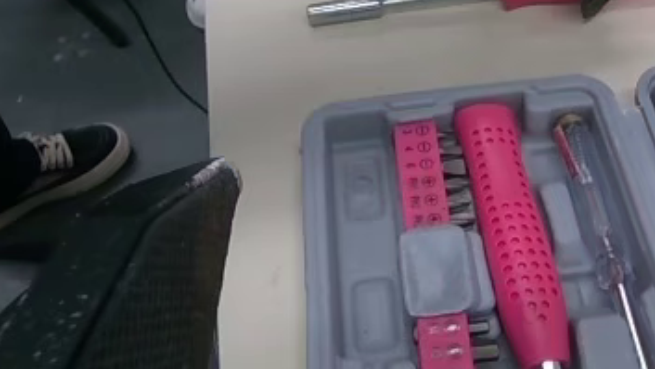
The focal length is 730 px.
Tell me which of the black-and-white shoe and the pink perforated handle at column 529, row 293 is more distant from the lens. the black-and-white shoe
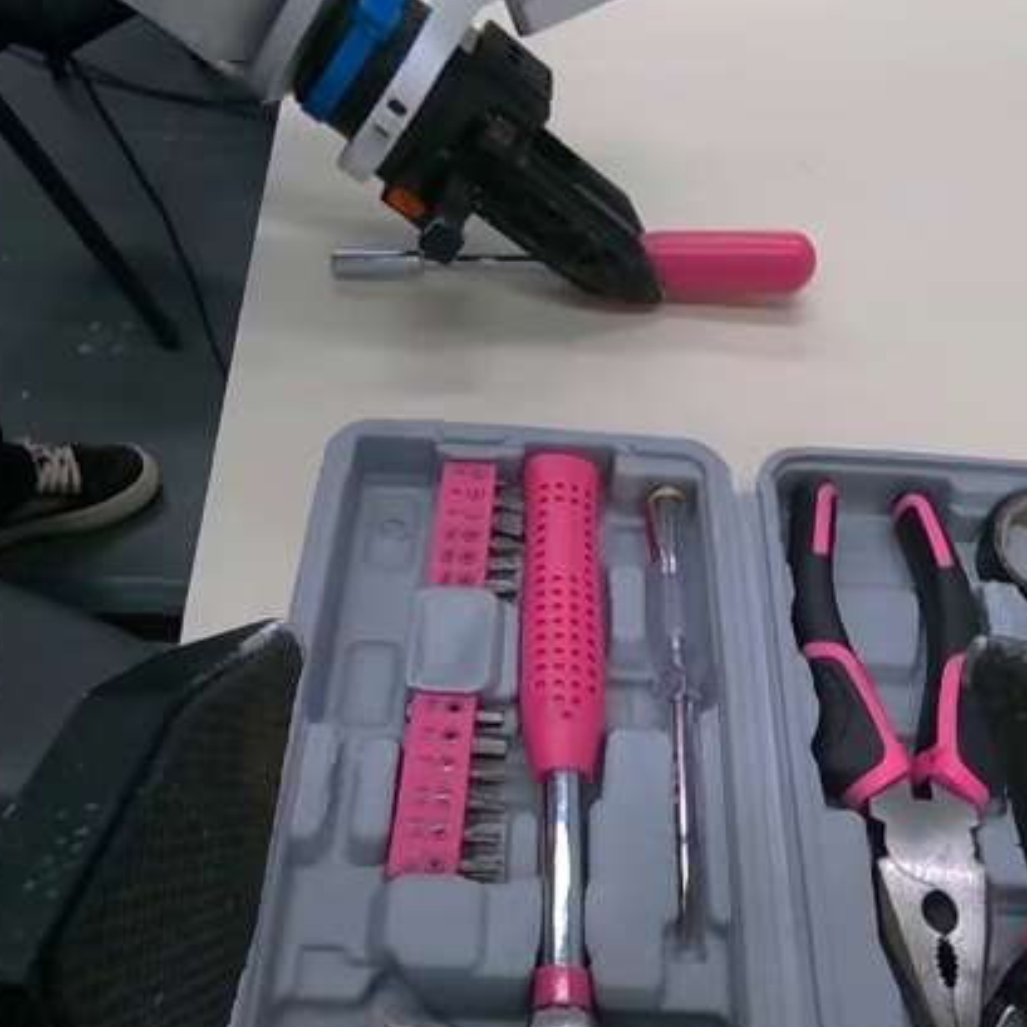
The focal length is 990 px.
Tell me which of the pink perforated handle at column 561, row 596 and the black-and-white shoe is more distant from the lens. the black-and-white shoe
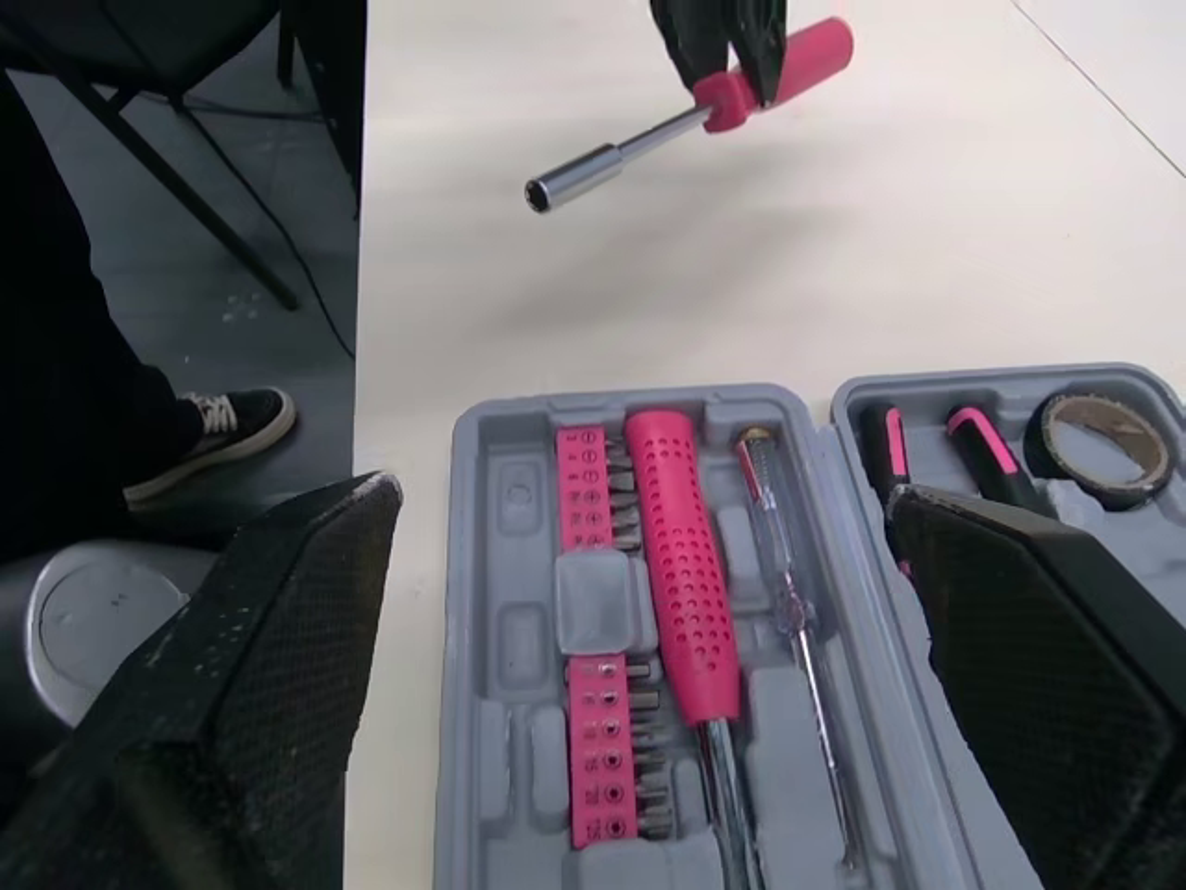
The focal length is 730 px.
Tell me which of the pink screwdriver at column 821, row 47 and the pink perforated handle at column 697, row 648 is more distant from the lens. the pink screwdriver
